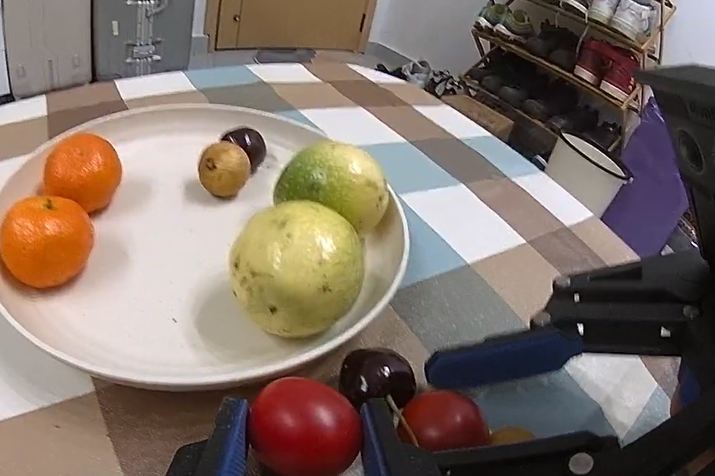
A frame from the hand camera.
* **the large yellow-green fruit at pixel <298, 261> → the green-yellow fruit at pixel <336, 175> length:** 0.069 m
* **distance the cream plate at pixel <153, 315> to the dark cherry at pixel <371, 372>:** 0.100 m
* **the large yellow-green fruit at pixel <298, 261> breadth:** 0.054 m
* **the large yellow-green fruit at pixel <298, 261> vs the green-yellow fruit at pixel <336, 175> closest:** The large yellow-green fruit
* **nearer to lens (the cream plate / the dark cherry at pixel <371, 372>):** The dark cherry
